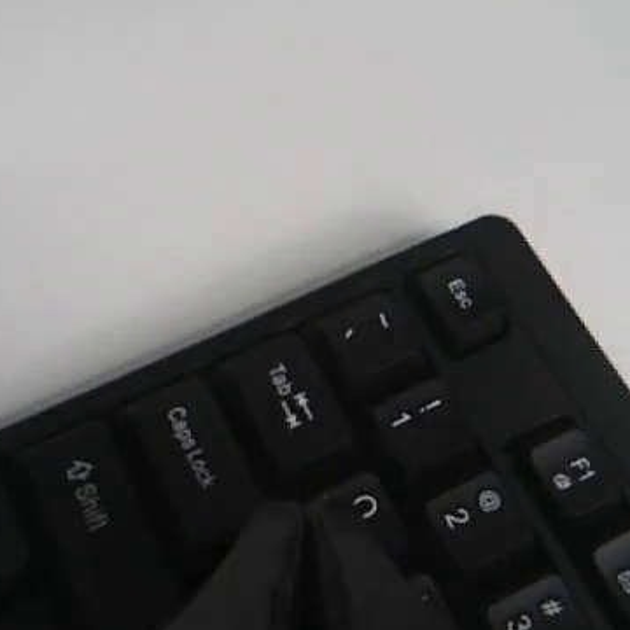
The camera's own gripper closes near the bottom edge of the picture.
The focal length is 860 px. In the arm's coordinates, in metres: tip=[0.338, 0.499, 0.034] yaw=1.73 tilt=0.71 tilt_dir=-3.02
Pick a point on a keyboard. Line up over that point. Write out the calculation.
Keyboard: pixel (433, 392)
Where the gripper would land: (290, 625)
Gap right in the picture ~ 0.023 m
Gap up in the picture ~ 0.039 m
Picture right, in the arm's axes = (cos(yaw), sin(yaw)) = (cos(1.73), sin(1.73)) = (-0.159, 0.987)
Picture up, in the arm's axes = (-sin(yaw), cos(yaw)) = (-0.987, -0.159)
Move = gap right * picture right + gap up * picture up = 0.023 * (-0.159, 0.987) + 0.039 * (-0.987, -0.159) = (-0.042, 0.017) m
New position = tip + move = (0.338, 0.499) + (-0.042, 0.017) = (0.296, 0.516) m
Distance to move = sqrt((-0.042)**2 + 0.017**2) = 0.045 m
Lined up before the move (within 0.02 m)? 0.045 >= 0.02, so no
